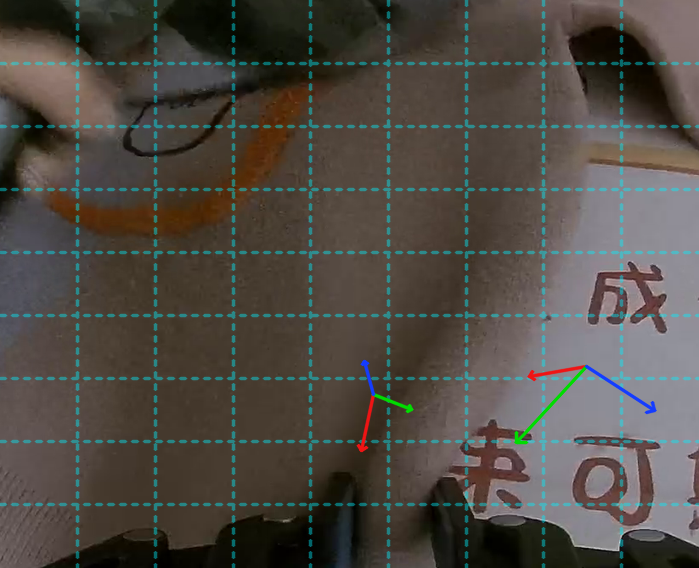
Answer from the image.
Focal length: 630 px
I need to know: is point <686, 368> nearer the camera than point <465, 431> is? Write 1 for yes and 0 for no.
0
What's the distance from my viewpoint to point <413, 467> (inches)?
5.3 in.
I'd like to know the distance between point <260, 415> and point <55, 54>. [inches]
4.4 in.
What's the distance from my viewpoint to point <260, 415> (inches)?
6.5 in.
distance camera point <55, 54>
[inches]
5.8 in.
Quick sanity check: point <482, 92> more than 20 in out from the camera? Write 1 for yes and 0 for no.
0
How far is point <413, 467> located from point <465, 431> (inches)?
0.7 in.
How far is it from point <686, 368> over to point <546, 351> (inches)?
1.8 in.
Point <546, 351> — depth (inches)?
7.4 in.
